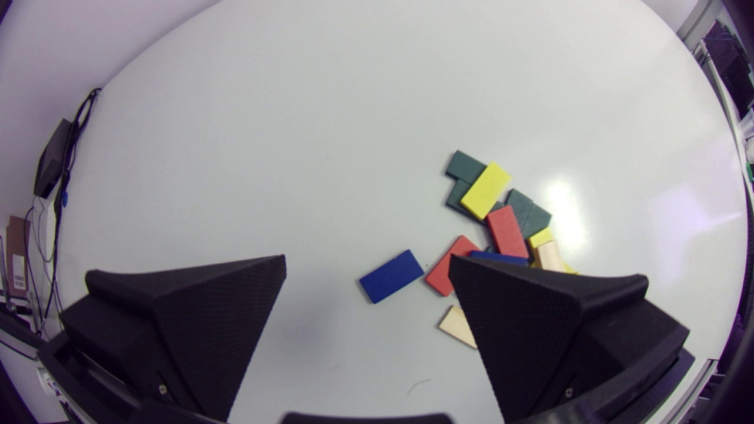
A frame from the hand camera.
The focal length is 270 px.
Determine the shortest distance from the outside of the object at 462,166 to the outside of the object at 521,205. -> 2.7 centimeters
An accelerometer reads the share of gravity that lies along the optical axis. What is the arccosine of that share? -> 11 degrees
